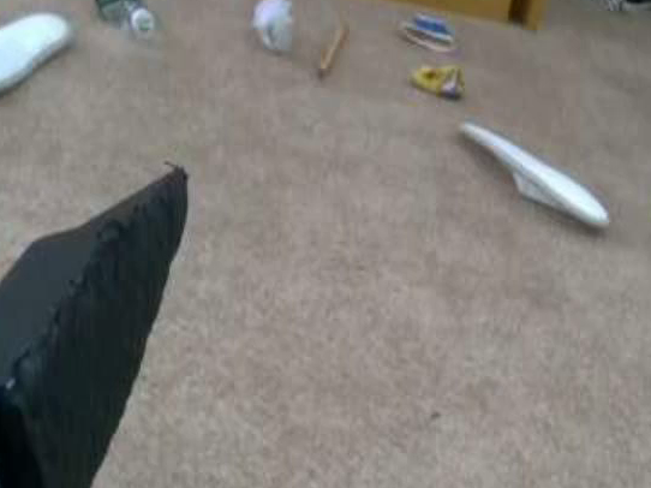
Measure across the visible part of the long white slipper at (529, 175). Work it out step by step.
Actual span ≈ 25.8 cm
Opposite edges: (463, 136), (608, 223)
Apparent span = √((608 − 463)² + (223 − 136)²) = 169 px
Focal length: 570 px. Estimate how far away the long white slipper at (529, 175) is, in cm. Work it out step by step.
Depth = focal length × actual span / apparent span = 570 × 25.8 / 169 = 87.0 cm
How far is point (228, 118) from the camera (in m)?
0.814
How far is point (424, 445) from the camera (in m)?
0.468
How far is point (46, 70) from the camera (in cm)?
79.8
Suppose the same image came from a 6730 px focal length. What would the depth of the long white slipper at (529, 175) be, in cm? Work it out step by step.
Depth = focal length × actual span / apparent span = 6730 × 25.8 / 169 = 1027.4 cm
